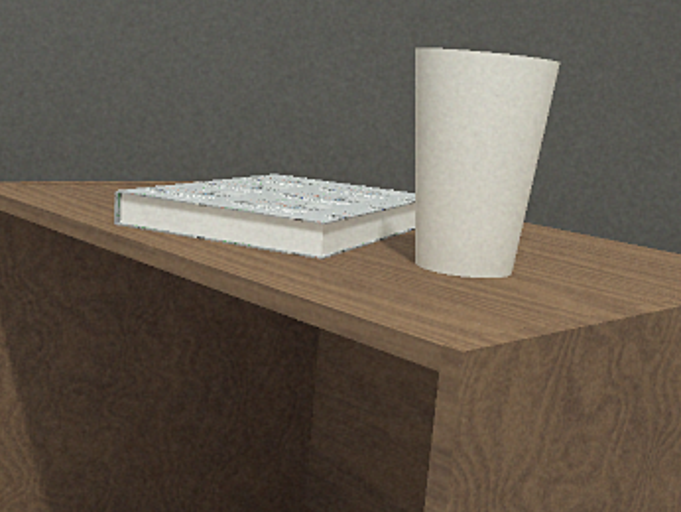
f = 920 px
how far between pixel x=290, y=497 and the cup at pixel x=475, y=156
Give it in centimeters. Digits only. 48.8
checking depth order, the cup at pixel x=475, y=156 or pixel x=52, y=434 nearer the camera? cup at pixel x=475, y=156
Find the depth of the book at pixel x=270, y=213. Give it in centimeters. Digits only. 44.3
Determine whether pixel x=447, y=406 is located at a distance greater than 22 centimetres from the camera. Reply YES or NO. YES.
